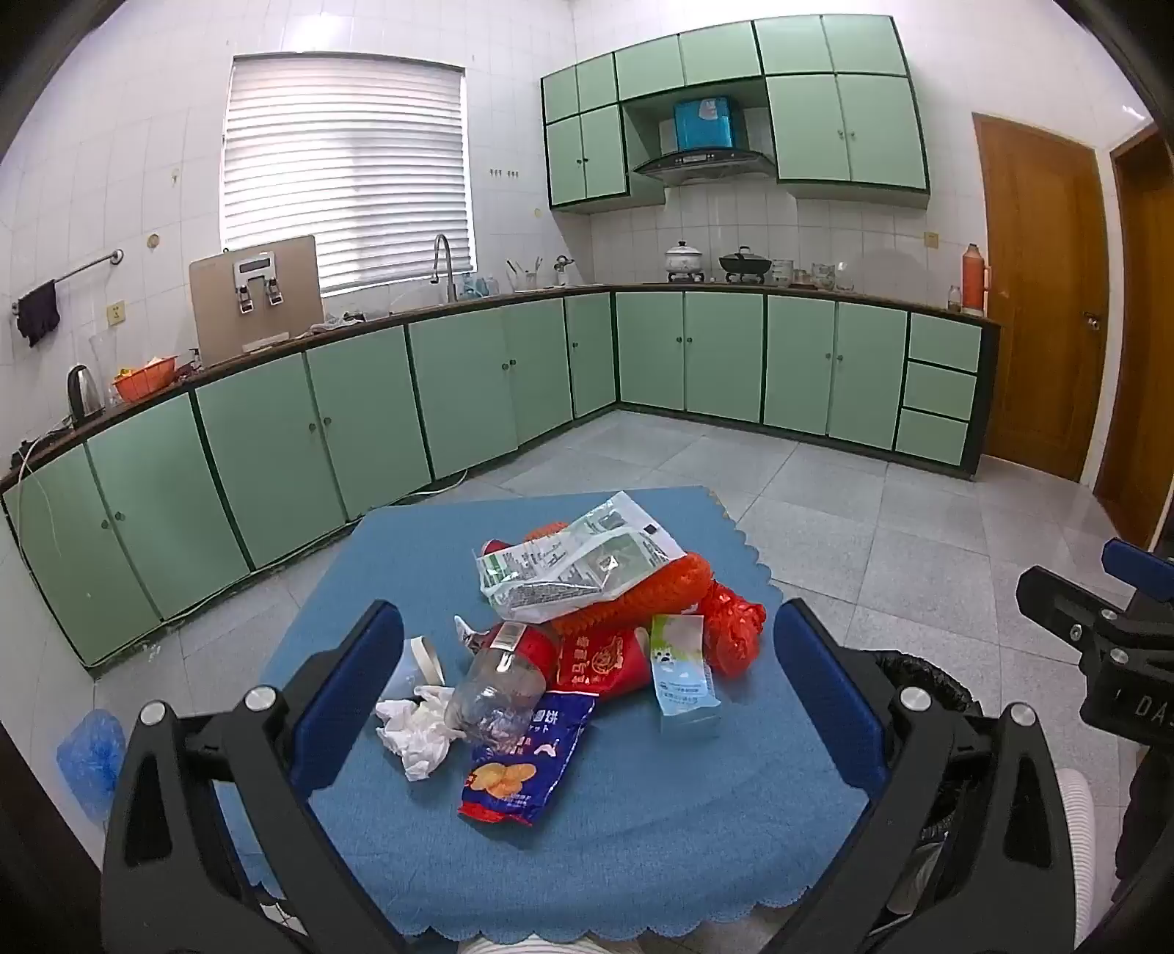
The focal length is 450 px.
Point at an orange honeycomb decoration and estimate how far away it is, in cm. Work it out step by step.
Location: (646, 595)
Edge pixels: (576, 636), (711, 569)
Apparent span = sqrt((711 - 576)^2 + (636 - 569)^2) = 151 px
True span ≈ 13.4 cm
Depth = focal length * true span / apparent span = 450 * 13.4 / 151 = 39.9 cm
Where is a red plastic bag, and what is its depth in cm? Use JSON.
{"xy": [734, 624], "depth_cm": 35.4}
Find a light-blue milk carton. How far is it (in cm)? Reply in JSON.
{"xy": [683, 672], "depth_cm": 35.3}
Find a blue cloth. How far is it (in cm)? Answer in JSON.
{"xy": [646, 830], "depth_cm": 24.6}
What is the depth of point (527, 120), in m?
2.26
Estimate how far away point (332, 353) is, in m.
1.37
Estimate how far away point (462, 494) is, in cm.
187.8
